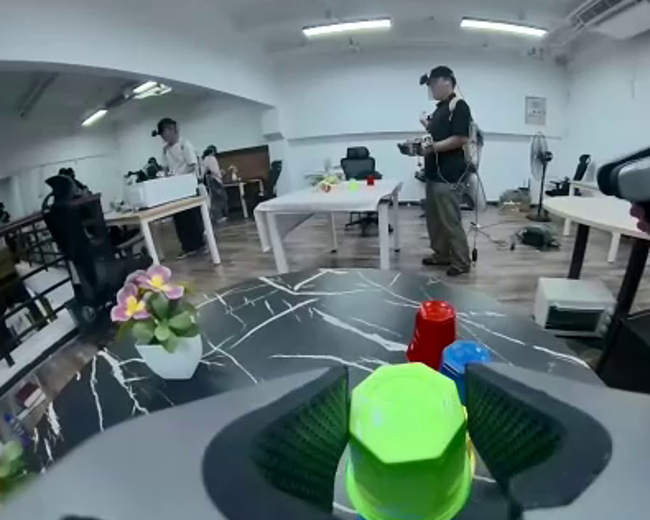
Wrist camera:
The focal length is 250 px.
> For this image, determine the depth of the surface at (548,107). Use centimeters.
272 cm.
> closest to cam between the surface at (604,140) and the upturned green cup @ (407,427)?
The upturned green cup @ (407,427).
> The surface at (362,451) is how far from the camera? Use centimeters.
8 cm.
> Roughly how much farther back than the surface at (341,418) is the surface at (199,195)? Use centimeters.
267 cm.
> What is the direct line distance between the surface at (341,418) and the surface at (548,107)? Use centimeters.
534 cm.
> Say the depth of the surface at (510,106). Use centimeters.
300 cm.
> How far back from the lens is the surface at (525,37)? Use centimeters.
221 cm.
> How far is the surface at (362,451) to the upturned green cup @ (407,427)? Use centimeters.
2 cm.
